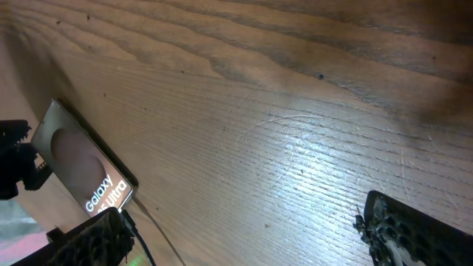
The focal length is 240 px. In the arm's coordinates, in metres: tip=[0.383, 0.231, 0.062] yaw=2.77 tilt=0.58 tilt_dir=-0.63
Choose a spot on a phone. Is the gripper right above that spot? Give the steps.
Phone: at (100, 183)
Spot straight below the gripper: (294, 160)
Gap right in the picture ≈ -0.227 m
Gap up in the picture ≈ -0.080 m
Picture right, in the arm's axes = (cos(yaw), sin(yaw)) = (cos(2.77), sin(2.77)) = (-0.932, 0.363)
Picture up, in the arm's axes = (-sin(yaw), cos(yaw)) = (-0.363, -0.932)
Move = gap right × picture right + gap up × picture up = -0.227 × (-0.932, 0.363) + (-0.080) × (-0.363, -0.932) = (0.241, -0.008) m
Goal = tip + move = (0.383, 0.231) + (0.241, -0.008) = (0.624, 0.223) m
Length of the move = √(0.241² + (-0.008)²) = 0.241 m
Lined up (within 0.02 m)? 0.241 ≥ 0.02, so no
